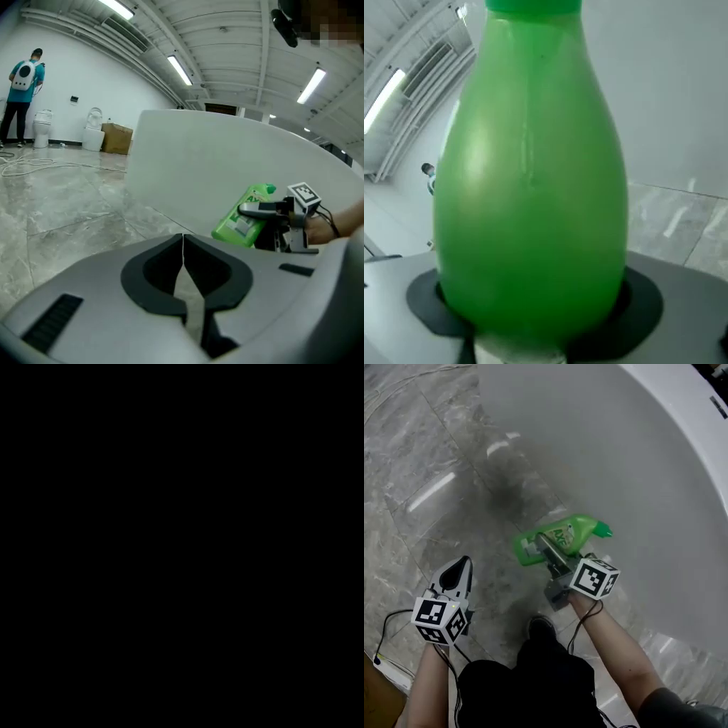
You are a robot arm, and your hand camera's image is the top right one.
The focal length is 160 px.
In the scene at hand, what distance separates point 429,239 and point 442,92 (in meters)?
3.20

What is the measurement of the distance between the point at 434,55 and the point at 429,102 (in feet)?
3.22

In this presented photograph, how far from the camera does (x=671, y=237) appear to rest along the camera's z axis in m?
0.27

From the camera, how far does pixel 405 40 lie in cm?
127.5

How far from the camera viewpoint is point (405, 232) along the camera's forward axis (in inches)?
93.71

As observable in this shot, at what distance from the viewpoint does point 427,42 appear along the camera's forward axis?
1801 mm

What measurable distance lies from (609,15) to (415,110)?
3729 millimetres

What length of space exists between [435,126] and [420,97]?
73.3cm

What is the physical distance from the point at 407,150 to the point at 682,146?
4399 millimetres

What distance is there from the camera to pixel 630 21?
4.43 inches

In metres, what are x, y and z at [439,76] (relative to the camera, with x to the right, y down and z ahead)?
(-2.147, -2.092, 2.442)

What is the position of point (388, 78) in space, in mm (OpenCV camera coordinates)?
(-2377, -1484, 1470)

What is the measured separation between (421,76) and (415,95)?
0.38m

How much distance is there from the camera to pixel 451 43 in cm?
227.1

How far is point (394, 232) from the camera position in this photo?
215.9 cm

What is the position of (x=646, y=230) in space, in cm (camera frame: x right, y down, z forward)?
(22.4, 11.3, 33.9)

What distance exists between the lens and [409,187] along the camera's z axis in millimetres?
3023

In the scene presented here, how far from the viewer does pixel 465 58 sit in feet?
8.39
